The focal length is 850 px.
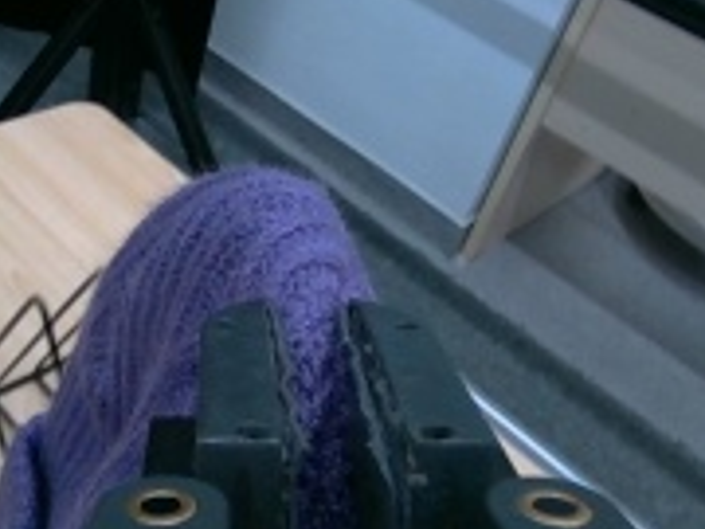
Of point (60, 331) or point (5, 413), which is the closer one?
point (5, 413)

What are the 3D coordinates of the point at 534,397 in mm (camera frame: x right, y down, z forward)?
(303, 228, 1490)

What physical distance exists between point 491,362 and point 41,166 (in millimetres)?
1026

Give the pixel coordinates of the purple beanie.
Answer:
(193, 338)

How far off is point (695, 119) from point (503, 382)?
50.6 centimetres

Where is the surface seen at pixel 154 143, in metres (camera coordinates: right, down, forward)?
(-0.432, -0.263, 1.828)

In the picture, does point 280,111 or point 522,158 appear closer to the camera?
point 522,158

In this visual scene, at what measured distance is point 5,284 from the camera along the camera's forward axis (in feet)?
1.83

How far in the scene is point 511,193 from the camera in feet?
5.46

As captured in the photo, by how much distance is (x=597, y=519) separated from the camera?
0.07m

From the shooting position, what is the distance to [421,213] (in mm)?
1739

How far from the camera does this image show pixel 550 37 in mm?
1444

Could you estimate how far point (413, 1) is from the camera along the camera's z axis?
5.169ft

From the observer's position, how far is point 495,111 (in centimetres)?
156.3

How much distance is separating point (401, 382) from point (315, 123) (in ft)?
5.83

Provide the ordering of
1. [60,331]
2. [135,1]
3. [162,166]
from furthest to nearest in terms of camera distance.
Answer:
[135,1] → [162,166] → [60,331]

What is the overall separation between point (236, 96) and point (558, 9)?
79.4 centimetres

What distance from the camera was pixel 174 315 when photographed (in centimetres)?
13.8
